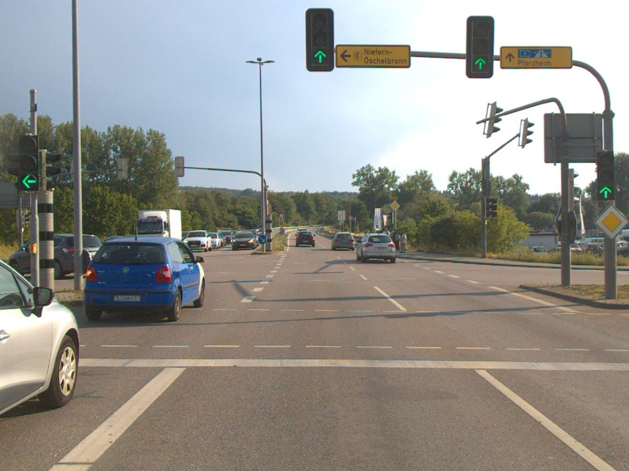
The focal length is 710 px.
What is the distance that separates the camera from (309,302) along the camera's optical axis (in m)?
16.2

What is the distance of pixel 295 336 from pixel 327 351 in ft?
5.10

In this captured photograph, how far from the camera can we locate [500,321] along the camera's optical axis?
12950 millimetres

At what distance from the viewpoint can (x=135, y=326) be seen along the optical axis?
12.0 m

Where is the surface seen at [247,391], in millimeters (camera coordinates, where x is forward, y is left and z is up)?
(7011, 652, -1458)

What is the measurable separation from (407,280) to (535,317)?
10.2 m

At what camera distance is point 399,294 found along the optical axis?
59.8ft

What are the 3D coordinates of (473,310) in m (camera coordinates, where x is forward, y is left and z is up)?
(14.68, -3.29, -1.48)

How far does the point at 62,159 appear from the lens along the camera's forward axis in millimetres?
15300

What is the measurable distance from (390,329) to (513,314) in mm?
3725

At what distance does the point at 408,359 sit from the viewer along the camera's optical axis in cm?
878

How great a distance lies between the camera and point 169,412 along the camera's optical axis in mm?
6309

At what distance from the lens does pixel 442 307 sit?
15270 millimetres

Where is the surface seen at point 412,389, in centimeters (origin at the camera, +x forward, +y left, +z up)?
(709, -98, -146)

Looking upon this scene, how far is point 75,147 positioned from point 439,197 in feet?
140

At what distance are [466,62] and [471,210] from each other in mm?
29950

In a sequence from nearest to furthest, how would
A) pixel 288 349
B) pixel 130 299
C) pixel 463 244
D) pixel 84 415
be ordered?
pixel 84 415 < pixel 288 349 < pixel 130 299 < pixel 463 244

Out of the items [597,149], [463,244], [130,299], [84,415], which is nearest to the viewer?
[84,415]

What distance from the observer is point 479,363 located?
8.62 m

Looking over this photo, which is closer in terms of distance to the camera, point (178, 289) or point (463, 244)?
point (178, 289)

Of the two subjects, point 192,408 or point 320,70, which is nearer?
point 192,408

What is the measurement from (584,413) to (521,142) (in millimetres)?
28692

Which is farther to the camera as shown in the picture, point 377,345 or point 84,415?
point 377,345
